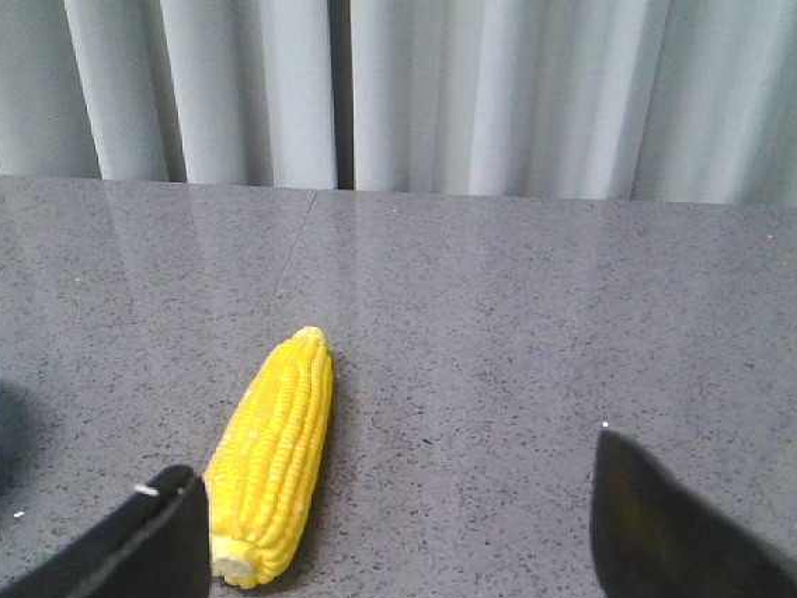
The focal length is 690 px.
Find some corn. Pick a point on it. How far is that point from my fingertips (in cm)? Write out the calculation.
Where the fingertips would meet: at (409, 510), depth ≈ 11.7 cm
Corn: at (263, 466), depth ≈ 31.4 cm
Ahead = object depth - fingertip depth = 31.4 - 11.7 = 19.7 cm
Right of the fingertips ≈ -6.1 cm
Down from the fingertips ≈ 3.4 cm
Distance = √(ahead² + right² + down²) = √(19.7² + (-6.1)² + 3.4²) = 20.9 cm
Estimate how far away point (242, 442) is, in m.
0.327
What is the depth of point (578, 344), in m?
0.480
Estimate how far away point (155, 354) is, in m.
0.463
